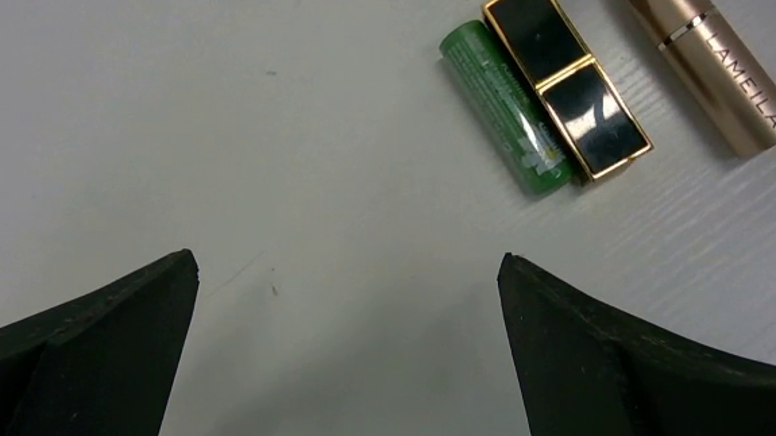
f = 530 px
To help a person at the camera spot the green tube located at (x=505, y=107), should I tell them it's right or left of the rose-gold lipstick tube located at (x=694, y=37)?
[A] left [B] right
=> [A] left
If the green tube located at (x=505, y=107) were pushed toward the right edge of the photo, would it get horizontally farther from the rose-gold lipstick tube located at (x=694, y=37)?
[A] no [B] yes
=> [A] no
